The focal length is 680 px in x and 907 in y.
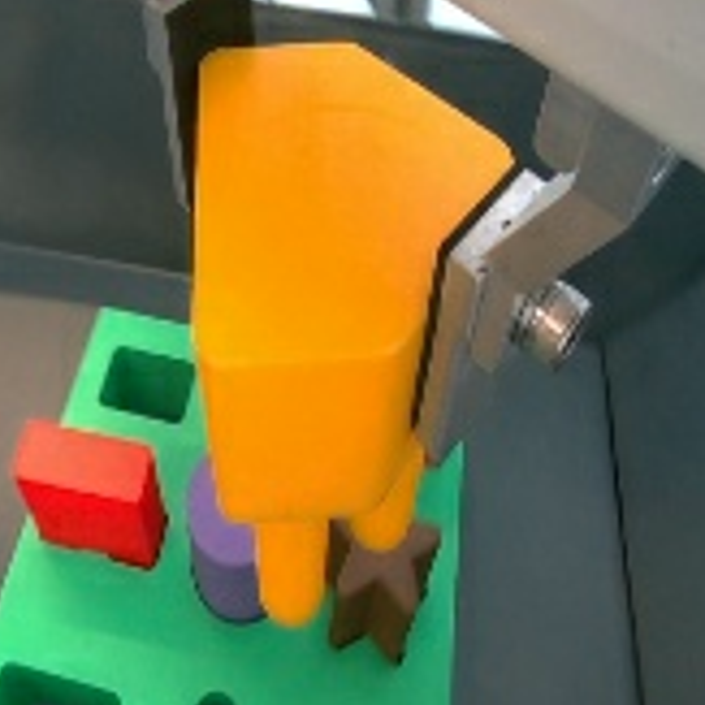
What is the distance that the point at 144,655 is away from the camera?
318mm

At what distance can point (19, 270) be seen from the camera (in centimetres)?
48.7

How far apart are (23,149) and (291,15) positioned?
0.21 meters

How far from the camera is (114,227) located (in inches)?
19.19

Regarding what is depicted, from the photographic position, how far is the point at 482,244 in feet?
0.38

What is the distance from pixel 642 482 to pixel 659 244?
4.69 inches

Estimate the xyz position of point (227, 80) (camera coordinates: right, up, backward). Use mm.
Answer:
(-27, 44, -147)

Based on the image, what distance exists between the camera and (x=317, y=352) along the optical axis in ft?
0.37

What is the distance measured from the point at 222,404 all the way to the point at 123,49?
0.36 m

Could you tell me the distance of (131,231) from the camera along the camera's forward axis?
1.601ft

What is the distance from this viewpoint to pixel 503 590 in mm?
411

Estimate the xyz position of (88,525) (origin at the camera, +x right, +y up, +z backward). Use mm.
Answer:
(-131, -64, -321)

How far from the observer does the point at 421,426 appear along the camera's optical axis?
0.14m

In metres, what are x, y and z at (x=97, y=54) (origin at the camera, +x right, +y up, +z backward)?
(-0.163, 0.143, -0.425)

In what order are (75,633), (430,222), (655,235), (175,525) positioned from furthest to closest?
1. (655,235)
2. (175,525)
3. (75,633)
4. (430,222)

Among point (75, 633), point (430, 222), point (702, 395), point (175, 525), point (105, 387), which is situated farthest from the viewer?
point (702, 395)

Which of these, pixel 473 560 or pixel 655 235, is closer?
pixel 473 560

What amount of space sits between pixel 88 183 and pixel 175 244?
2.68 inches

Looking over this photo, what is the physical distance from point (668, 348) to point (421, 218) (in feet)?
1.27

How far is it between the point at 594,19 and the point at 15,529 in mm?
408

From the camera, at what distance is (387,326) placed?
116mm

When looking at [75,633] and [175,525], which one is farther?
[175,525]

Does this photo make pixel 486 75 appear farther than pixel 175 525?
Yes
